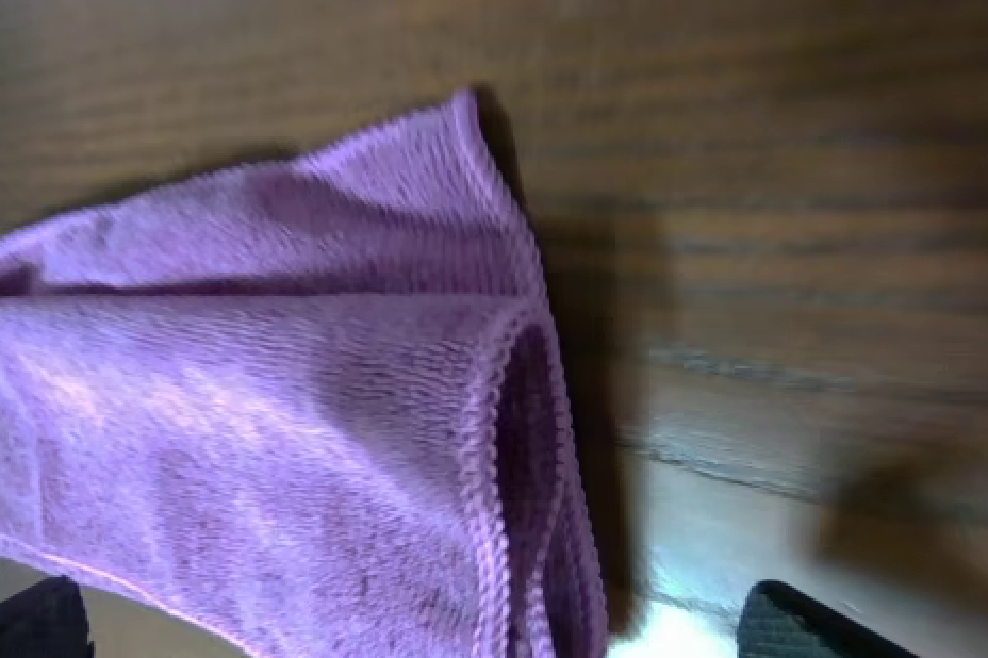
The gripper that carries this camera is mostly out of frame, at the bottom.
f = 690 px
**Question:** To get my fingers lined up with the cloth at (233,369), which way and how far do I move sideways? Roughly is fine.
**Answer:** left by 3 centimeters

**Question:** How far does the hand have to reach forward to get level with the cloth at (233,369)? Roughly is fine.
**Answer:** around 5 centimeters

